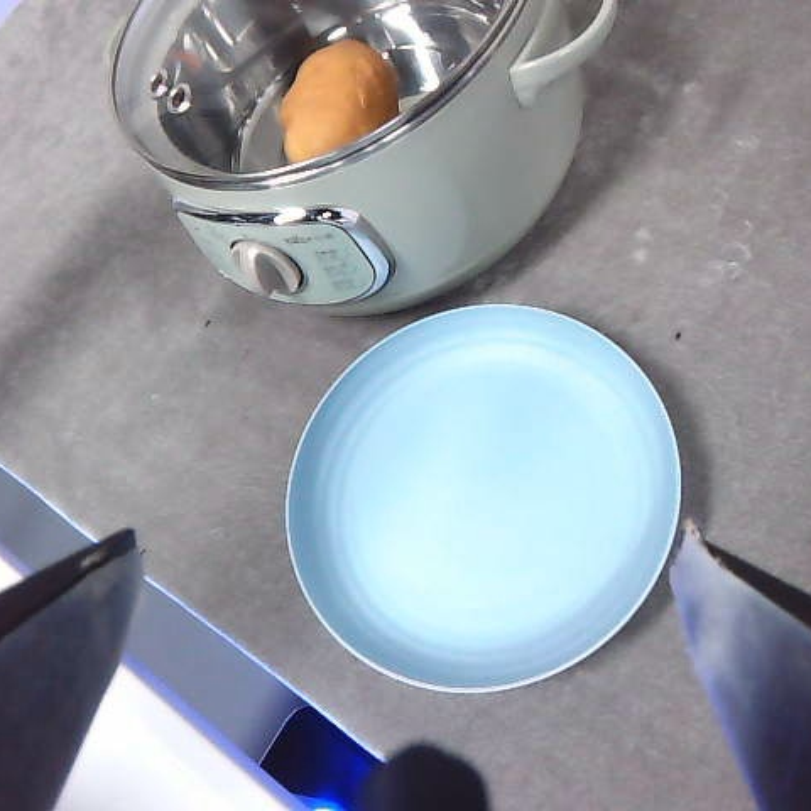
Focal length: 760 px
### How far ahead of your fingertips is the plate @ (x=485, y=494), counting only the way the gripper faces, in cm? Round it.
~23 centimetres

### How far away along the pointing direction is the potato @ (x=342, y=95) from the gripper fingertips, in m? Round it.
~0.32 metres

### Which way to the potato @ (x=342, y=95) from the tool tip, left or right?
left

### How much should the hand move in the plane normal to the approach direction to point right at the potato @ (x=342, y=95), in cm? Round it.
4 centimetres to the left, 8 centimetres up

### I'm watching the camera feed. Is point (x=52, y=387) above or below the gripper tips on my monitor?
above

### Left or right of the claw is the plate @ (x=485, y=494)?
right

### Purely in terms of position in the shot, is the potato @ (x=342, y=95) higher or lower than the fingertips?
higher

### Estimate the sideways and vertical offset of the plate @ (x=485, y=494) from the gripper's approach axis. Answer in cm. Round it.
4 centimetres to the right, 11 centimetres down

